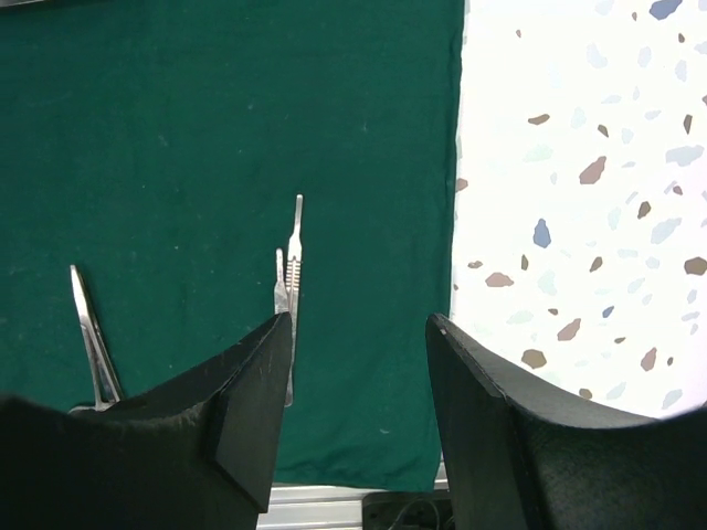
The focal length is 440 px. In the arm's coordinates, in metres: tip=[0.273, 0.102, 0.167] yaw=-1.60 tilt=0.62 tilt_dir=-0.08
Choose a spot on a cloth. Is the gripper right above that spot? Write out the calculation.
Cloth: at (168, 126)
Going straight down, the gripper lands at: (353, 240)
Offset right in the image: about -0.115 m
Offset up in the image: about 0.076 m
Image right, in the arm's axes = (cos(yaw), sin(yaw)) = (cos(-1.60), sin(-1.60)) = (-0.029, -1.000)
Image up, in the arm's axes = (-sin(yaw), cos(yaw)) = (1.000, -0.029)
Move = offset right * image right + offset up * image up = -0.115 * (-0.029, -1.000) + 0.076 * (1.000, -0.029) = (0.079, 0.113) m
Goal = tip + move = (0.273, 0.102) + (0.079, 0.113) = (0.352, 0.215) m
Distance to move = sqrt(0.079^2 + 0.113^2) = 0.138 m
Lined up (within 0.02 m)? 0.138 >= 0.02, so no
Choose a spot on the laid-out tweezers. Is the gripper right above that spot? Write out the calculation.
Laid-out tweezers: at (288, 282)
Going straight down, the gripper lands at: (353, 240)
Offset right in the image: about -0.045 m
Offset up in the image: about -0.029 m
Image right, in the arm's axes = (cos(yaw), sin(yaw)) = (cos(-1.60), sin(-1.60)) = (-0.029, -1.000)
Image up, in the arm's axes = (-sin(yaw), cos(yaw)) = (1.000, -0.029)
Move = offset right * image right + offset up * image up = -0.045 * (-0.029, -1.000) + (-0.029) * (1.000, -0.029) = (-0.028, 0.046) m
Goal = tip + move = (0.273, 0.102) + (-0.028, 0.046) = (0.245, 0.148) m
Distance to move = sqrt((-0.028)^2 + 0.046^2) = 0.054 m
Lined up (within 0.02 m)? 0.054 >= 0.02, so no
